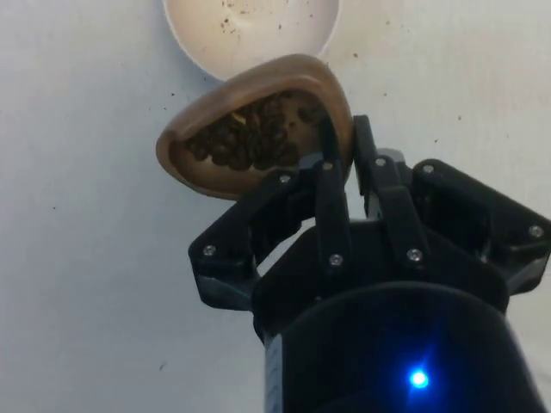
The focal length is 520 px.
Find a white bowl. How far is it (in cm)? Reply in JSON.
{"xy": [228, 36], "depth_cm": 40.6}
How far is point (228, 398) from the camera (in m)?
0.631
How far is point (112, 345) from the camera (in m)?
0.588
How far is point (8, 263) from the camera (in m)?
0.532
